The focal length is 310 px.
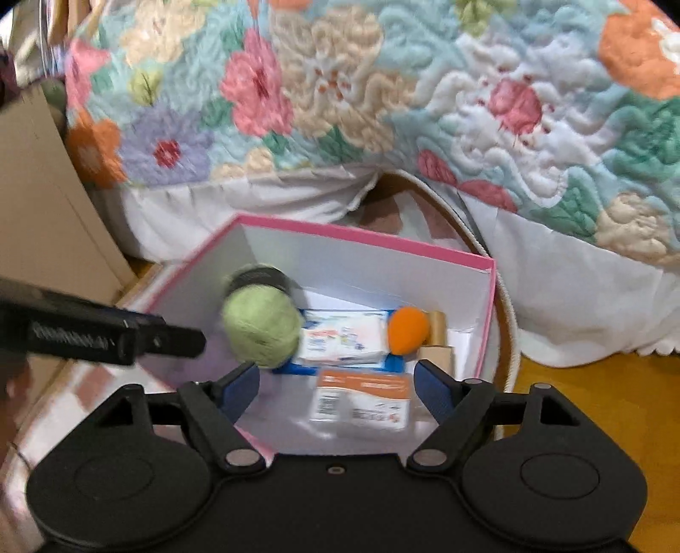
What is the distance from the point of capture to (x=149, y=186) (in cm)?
41.8

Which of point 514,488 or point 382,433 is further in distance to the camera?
point 382,433

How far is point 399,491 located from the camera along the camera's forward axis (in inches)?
1.93

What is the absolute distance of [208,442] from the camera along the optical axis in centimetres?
6.0

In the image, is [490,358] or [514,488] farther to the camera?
[490,358]

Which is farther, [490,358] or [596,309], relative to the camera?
[490,358]

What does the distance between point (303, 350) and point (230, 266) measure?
0.461 ft

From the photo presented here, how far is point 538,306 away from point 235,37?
1.557 ft

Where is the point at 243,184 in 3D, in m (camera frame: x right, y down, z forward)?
(-0.129, -0.155, 0.413)

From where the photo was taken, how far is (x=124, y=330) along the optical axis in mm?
119

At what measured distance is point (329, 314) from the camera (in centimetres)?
33.8

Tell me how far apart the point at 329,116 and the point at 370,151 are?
55 millimetres

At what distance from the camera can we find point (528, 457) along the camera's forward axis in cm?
5.1

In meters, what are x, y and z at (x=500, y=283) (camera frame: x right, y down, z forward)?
(0.150, -0.011, 0.261)

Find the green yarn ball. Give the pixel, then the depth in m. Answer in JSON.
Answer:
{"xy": [262, 326], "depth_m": 0.282}

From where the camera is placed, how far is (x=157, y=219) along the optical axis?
44.8 centimetres

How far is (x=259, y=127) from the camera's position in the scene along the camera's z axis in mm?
368

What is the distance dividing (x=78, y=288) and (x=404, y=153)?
0.501 metres

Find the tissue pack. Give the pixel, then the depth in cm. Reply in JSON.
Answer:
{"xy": [344, 338], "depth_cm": 29.3}
